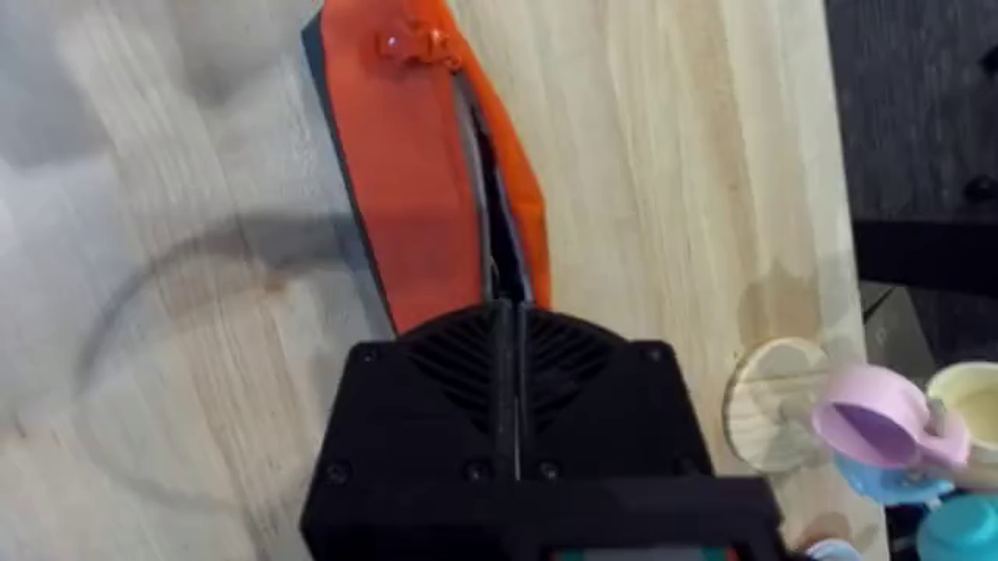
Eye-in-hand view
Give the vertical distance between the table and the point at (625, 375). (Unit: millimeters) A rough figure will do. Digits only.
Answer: 216
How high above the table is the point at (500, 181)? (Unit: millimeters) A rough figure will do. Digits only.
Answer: 101
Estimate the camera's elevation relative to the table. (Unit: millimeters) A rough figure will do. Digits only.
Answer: 321
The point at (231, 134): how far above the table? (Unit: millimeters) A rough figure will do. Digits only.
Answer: 0
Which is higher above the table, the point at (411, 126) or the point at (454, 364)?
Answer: point at (454, 364)
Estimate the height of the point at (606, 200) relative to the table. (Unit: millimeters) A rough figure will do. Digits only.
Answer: 0
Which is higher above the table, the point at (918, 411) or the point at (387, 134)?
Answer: point at (918, 411)
